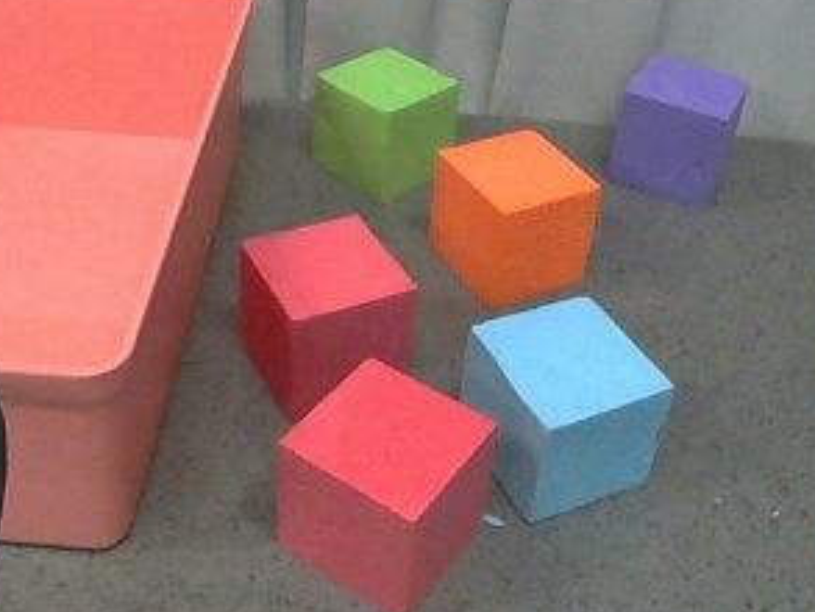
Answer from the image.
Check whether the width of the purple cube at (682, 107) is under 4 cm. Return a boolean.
false
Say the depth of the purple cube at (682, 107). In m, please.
About 0.634 m from the camera.
